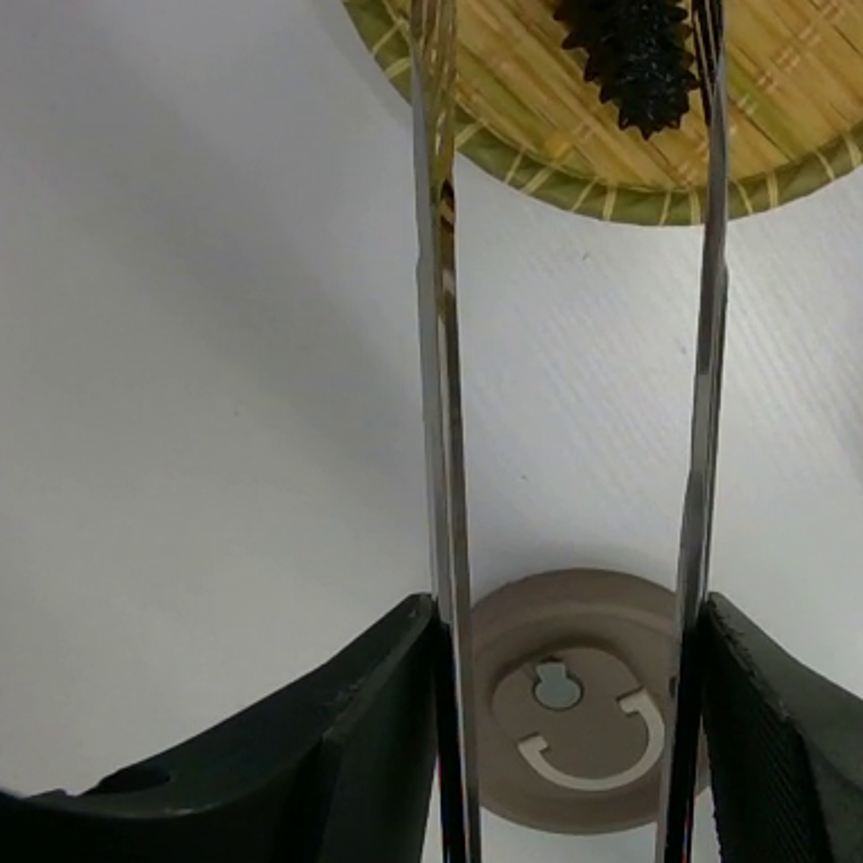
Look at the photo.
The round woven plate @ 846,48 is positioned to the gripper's right.
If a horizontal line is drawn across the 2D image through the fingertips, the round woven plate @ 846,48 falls above it.
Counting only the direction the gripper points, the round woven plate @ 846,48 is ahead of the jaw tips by 15.5 centimeters.
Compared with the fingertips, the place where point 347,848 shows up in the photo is lower.
